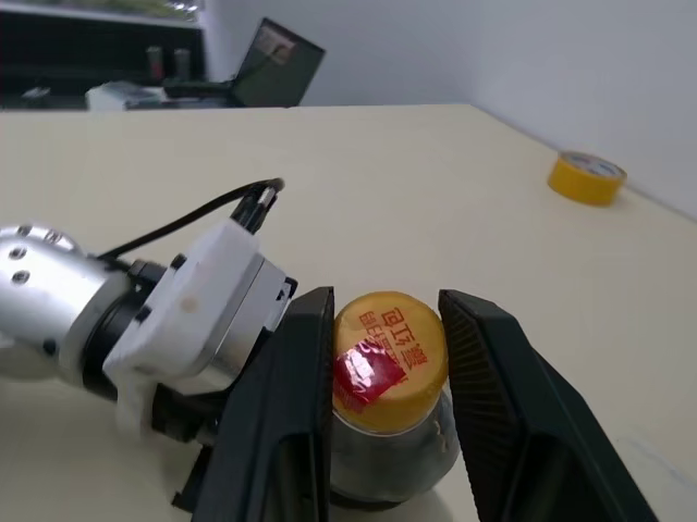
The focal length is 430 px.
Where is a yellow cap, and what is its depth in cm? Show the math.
Location: (398, 392)
Edges: (389, 432), (391, 292)
Apparent size = sqrt((391 - 389)**2 + (432 - 292)**2) = 140 px
Actual size ~ 3.0 cm
Depth = focal length * actual size / apparent size = 430 * 3.0 / 140 = 9.2 cm
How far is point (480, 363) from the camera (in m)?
0.07
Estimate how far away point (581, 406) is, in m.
0.06
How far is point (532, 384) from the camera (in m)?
0.07
